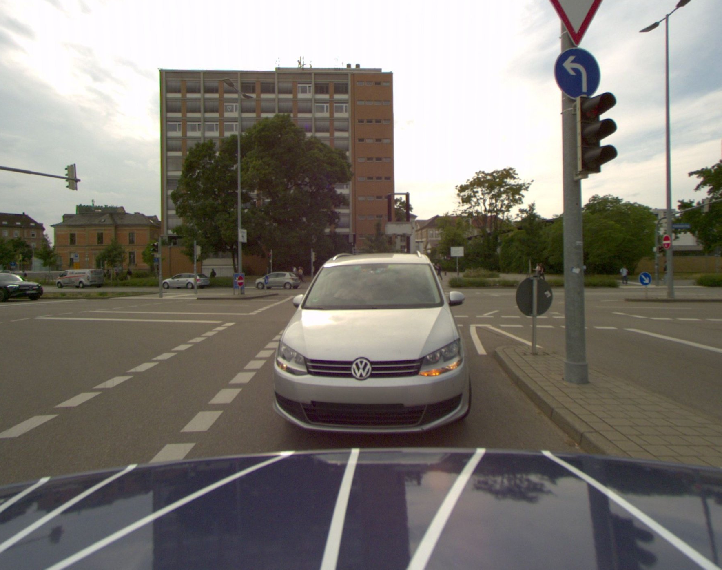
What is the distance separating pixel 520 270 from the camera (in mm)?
48042

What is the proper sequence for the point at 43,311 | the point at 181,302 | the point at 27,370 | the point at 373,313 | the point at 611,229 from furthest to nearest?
the point at 611,229 → the point at 181,302 → the point at 43,311 → the point at 27,370 → the point at 373,313

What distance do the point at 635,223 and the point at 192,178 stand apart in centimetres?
4406

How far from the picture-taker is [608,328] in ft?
30.8

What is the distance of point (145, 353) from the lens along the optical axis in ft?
23.9

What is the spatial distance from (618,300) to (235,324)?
1695 cm

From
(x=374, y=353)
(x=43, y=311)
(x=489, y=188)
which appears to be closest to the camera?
(x=374, y=353)

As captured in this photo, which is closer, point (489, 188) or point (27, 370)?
point (27, 370)

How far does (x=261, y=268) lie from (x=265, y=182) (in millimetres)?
17797

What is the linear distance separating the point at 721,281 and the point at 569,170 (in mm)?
34136

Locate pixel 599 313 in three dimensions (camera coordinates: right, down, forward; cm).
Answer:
(775, 90, 1228)

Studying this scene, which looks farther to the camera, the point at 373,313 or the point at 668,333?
the point at 668,333

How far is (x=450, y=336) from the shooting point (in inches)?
135

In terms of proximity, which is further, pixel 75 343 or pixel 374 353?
pixel 75 343

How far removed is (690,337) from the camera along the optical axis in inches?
326

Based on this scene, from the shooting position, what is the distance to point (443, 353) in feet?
10.7

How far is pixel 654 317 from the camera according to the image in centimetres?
1123

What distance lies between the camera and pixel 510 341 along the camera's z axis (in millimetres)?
7796

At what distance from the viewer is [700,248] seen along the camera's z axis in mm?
48620

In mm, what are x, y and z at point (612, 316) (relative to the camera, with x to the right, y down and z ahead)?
(7601, 945, 11455)

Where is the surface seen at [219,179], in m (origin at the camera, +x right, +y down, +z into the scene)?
(-15.20, -11.26, 38.86)

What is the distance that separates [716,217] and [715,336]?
138 ft

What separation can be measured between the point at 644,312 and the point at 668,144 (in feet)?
27.5
